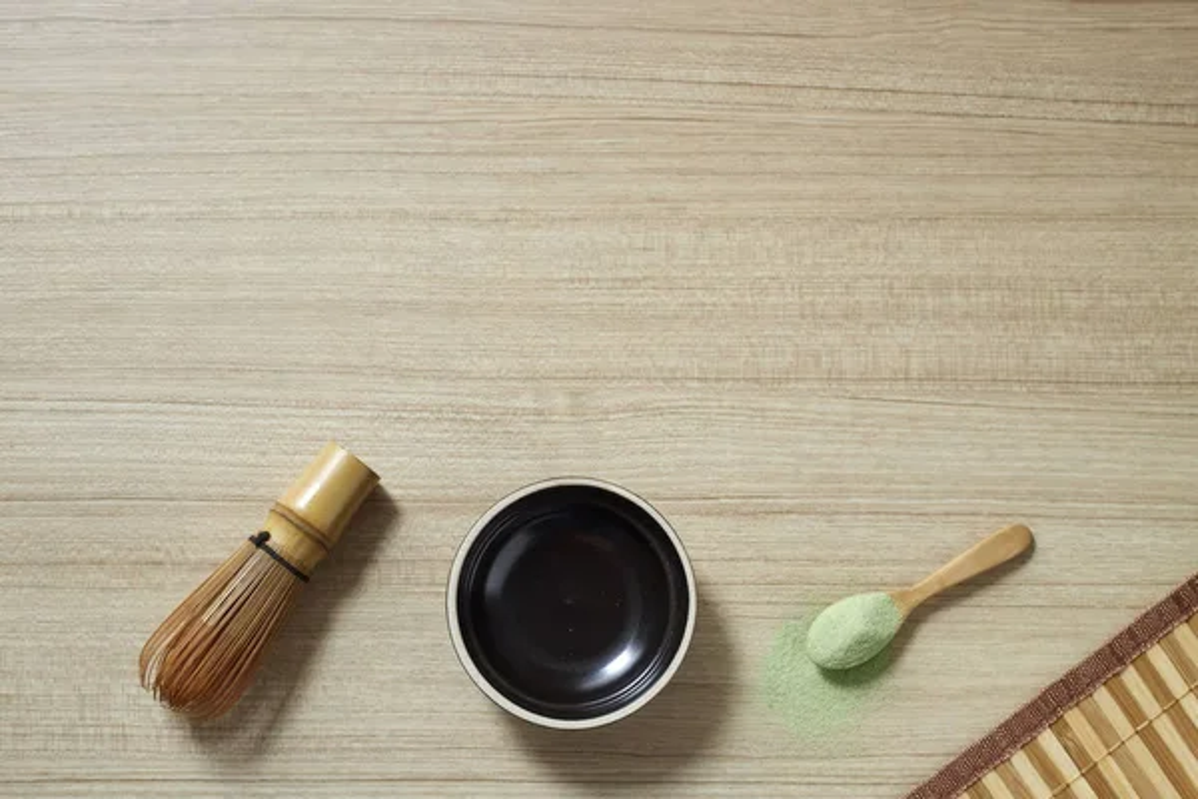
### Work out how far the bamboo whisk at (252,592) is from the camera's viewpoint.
about 66.1 cm

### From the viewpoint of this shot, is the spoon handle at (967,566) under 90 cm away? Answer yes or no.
yes

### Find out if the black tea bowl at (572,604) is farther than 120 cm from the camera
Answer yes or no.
no

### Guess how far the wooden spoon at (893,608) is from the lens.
about 67.7 cm

